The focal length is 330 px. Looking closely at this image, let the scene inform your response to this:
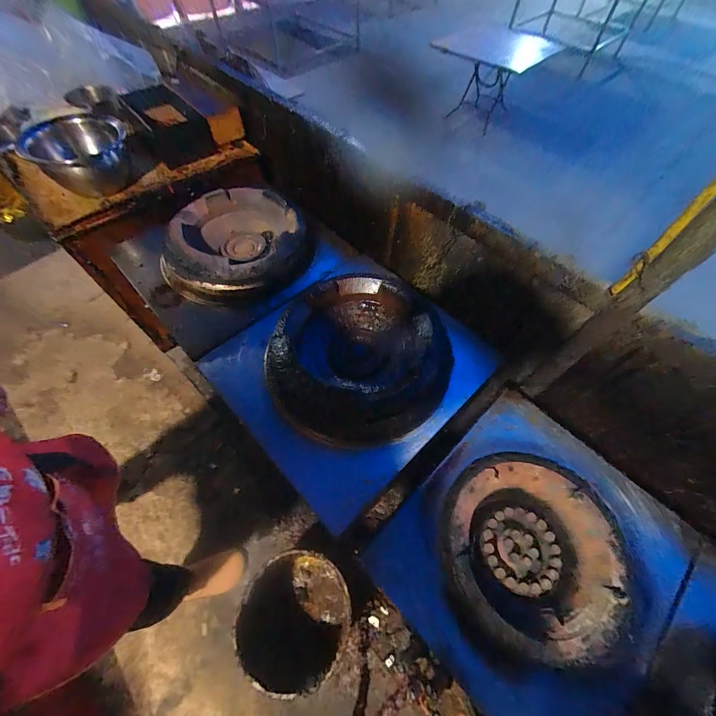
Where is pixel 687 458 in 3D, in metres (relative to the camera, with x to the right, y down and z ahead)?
(0.732, 0.224, 0.730)

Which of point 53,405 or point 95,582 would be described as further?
point 53,405

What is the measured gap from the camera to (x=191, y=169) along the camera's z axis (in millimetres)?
999

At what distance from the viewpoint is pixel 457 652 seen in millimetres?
553

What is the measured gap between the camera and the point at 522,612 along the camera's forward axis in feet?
1.949

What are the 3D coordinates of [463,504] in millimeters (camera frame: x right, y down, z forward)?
(205, 286, 639)

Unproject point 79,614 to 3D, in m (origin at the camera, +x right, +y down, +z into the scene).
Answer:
(-0.424, 0.390, 0.500)

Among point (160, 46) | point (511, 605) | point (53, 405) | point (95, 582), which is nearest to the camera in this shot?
point (95, 582)

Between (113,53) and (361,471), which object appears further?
(113,53)

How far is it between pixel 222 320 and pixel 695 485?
118.0cm

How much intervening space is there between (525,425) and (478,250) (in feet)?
1.425

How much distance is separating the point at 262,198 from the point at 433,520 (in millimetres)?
914

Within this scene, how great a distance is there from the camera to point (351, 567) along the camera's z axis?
3.807ft

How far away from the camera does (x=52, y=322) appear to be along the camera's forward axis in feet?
5.320

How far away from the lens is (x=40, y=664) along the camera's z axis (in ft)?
1.435

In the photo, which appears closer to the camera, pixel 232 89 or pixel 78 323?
pixel 232 89

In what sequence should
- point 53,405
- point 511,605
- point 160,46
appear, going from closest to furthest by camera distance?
point 511,605
point 160,46
point 53,405

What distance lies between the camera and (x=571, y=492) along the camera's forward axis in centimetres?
66.2

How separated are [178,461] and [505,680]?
1263 mm

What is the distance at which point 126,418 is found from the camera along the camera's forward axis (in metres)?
1.432

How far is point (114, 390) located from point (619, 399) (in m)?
1.855

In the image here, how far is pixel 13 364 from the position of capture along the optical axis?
1.540 metres

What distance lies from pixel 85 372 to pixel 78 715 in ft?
4.008
